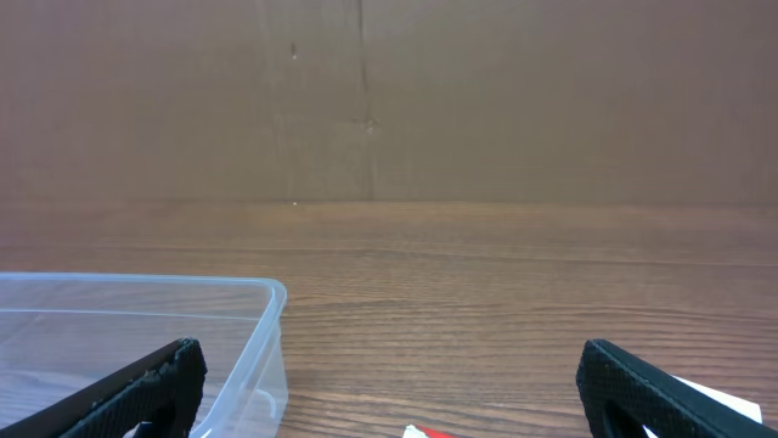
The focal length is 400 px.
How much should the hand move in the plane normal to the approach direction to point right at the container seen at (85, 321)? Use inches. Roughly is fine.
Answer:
left by 10 / down by 5
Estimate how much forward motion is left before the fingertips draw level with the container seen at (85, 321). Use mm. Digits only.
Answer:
178
